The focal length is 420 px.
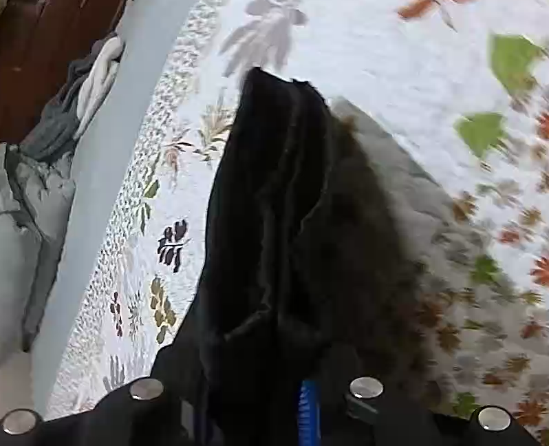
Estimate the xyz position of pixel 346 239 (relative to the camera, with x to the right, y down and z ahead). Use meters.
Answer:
(0.042, 0.010, 0.243)

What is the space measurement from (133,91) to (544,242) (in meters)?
0.951

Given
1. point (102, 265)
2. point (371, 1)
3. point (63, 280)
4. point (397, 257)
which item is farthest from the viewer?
point (63, 280)

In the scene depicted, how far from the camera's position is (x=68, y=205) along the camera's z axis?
1.325 meters

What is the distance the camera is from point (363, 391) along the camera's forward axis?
7.9 cm

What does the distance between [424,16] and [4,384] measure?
2495mm

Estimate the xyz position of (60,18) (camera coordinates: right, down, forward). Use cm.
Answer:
(-97.3, -92.6, 158.4)

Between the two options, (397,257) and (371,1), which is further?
(371,1)

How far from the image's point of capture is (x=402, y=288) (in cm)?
20.5

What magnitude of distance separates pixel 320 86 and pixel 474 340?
203 millimetres

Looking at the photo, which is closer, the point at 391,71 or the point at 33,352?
the point at 391,71

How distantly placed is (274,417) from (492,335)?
0.111 meters

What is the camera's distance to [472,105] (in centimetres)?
18.6

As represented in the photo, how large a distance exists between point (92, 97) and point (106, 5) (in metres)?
0.631

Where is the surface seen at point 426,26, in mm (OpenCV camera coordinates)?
(93, -116, 222)

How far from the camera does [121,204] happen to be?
0.775 meters

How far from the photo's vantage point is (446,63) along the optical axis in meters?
0.204

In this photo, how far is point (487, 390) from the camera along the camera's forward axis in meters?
0.157

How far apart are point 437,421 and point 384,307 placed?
138mm

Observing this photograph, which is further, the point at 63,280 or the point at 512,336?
the point at 63,280

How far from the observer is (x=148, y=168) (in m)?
0.660

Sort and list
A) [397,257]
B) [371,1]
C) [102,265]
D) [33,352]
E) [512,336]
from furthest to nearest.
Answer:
[33,352] → [102,265] → [371,1] → [397,257] → [512,336]

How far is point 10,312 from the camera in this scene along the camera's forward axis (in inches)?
51.07
